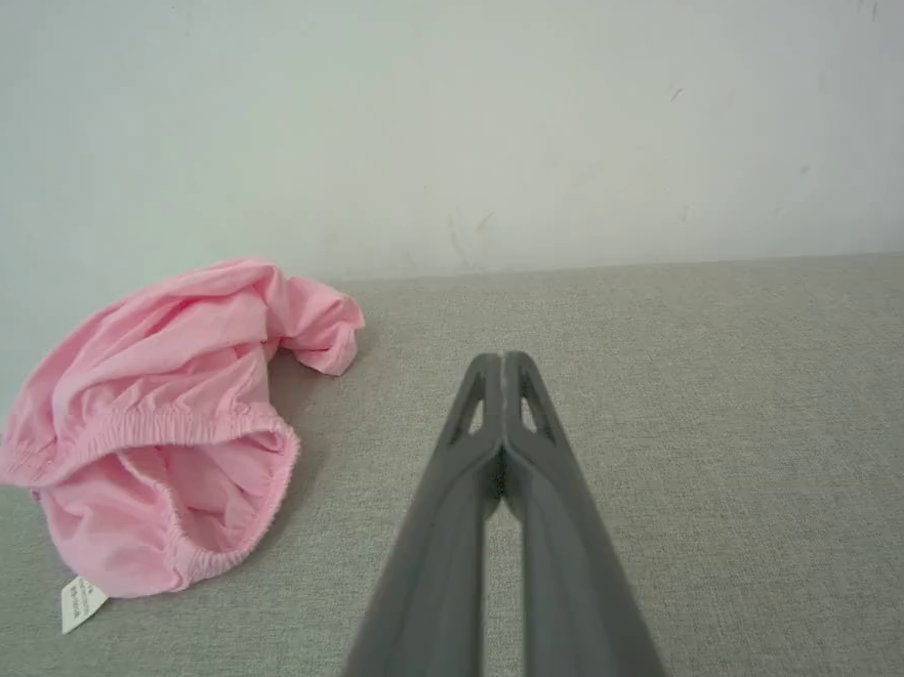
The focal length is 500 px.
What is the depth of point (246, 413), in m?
0.26
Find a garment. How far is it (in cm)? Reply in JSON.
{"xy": [163, 431], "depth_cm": 23.2}
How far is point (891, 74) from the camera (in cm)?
48.9
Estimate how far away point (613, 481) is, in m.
0.25
